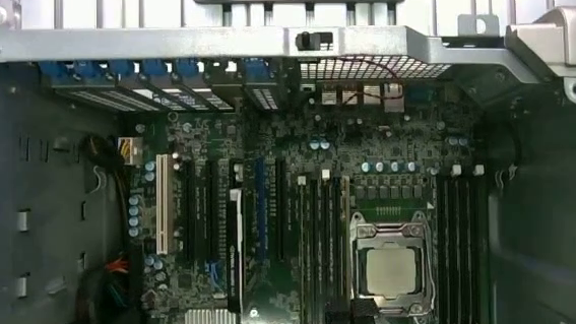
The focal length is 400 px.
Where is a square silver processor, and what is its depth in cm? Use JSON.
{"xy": [391, 254], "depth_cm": 35.4}
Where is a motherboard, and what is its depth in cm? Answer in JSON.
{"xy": [271, 216], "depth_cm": 35.9}
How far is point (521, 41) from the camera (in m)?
0.22
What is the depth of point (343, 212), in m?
0.36
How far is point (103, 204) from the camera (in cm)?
32.5
